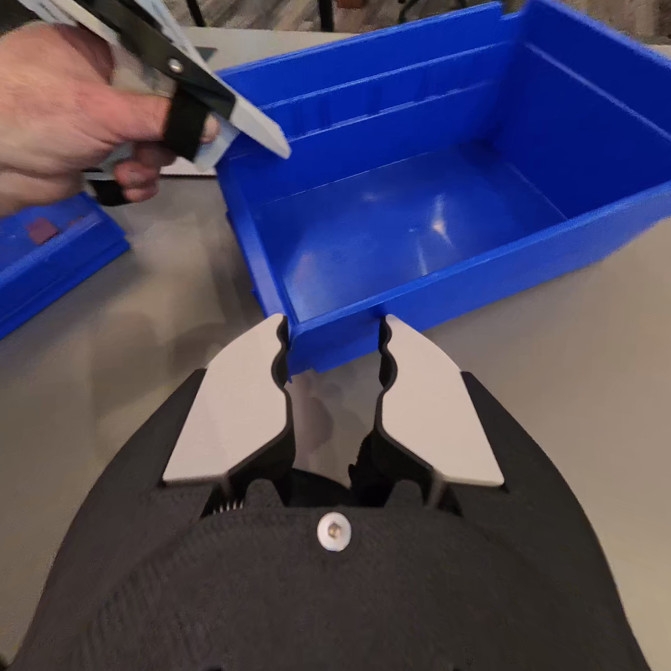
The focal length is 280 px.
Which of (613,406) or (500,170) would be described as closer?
(613,406)

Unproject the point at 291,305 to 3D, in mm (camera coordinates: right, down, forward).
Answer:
(-37, -25, 238)

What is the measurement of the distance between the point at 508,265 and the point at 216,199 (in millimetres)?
311

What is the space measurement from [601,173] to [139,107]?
323mm

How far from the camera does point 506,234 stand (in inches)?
10.03

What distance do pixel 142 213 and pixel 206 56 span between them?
0.34 metres

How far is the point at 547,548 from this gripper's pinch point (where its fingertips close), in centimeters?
11.1

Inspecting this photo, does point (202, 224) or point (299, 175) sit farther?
point (202, 224)

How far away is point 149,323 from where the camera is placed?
26.5cm

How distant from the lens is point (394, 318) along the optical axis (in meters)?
0.12

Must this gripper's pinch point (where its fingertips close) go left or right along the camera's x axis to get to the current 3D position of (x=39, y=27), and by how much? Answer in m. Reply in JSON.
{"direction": "left", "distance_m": 0.156}

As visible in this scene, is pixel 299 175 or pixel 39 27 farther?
pixel 299 175

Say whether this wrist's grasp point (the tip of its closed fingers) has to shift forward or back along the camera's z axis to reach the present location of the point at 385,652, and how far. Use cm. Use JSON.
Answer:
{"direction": "back", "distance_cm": 10.7}

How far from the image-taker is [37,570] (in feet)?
0.64

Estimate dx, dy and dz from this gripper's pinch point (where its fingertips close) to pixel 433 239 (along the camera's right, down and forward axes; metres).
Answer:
(0.090, -0.079, 0.113)

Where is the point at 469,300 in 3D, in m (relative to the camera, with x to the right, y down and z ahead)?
(0.084, -0.022, 0.176)

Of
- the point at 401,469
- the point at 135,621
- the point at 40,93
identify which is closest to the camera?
the point at 135,621

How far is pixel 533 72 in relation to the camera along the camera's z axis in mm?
237

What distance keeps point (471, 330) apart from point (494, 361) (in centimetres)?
2.9

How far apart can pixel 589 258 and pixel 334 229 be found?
20.0 centimetres

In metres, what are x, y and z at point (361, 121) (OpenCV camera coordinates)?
(0.023, -0.189, 0.248)

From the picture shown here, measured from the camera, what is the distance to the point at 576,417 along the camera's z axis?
196 millimetres

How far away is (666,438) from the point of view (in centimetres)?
18.5

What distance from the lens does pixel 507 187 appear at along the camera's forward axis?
277 mm

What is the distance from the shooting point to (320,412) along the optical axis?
8.50 inches

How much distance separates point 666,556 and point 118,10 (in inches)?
16.57

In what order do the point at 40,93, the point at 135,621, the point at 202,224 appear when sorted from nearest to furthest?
the point at 135,621 → the point at 40,93 → the point at 202,224
